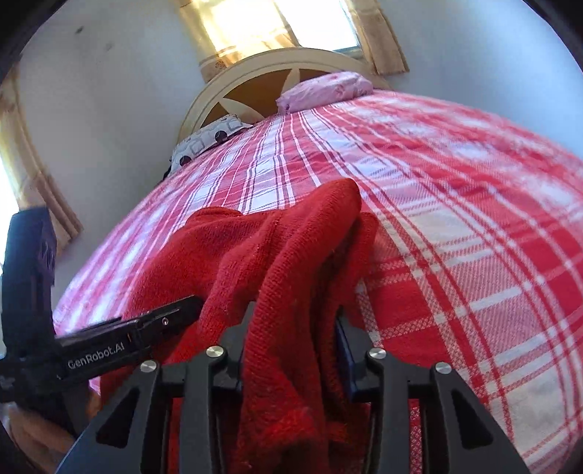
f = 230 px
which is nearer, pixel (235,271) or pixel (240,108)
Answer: pixel (235,271)
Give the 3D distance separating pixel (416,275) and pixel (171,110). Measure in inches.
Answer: 84.3 inches
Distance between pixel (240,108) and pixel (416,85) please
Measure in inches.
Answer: 56.1 inches
